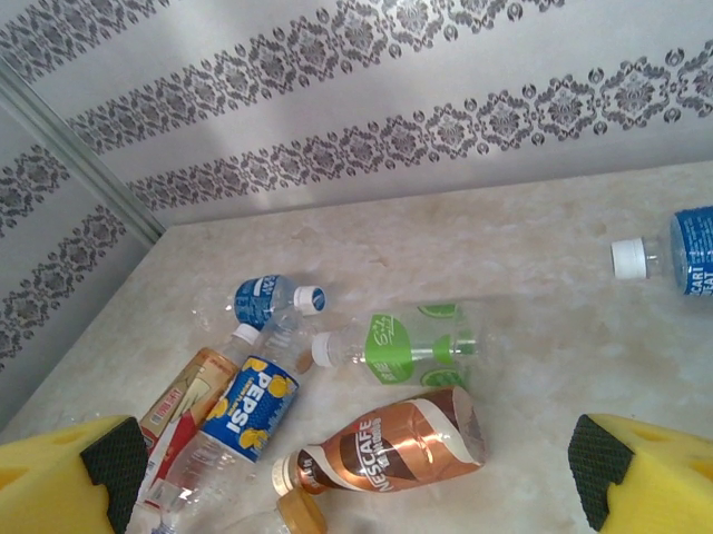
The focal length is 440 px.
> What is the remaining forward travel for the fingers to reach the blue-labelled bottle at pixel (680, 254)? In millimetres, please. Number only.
209
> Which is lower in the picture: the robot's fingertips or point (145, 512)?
point (145, 512)
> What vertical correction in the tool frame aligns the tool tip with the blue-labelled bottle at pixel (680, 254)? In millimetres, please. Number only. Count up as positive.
-48
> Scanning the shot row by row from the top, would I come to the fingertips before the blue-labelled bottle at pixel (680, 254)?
no
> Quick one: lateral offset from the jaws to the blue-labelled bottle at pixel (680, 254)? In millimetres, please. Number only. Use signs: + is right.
226
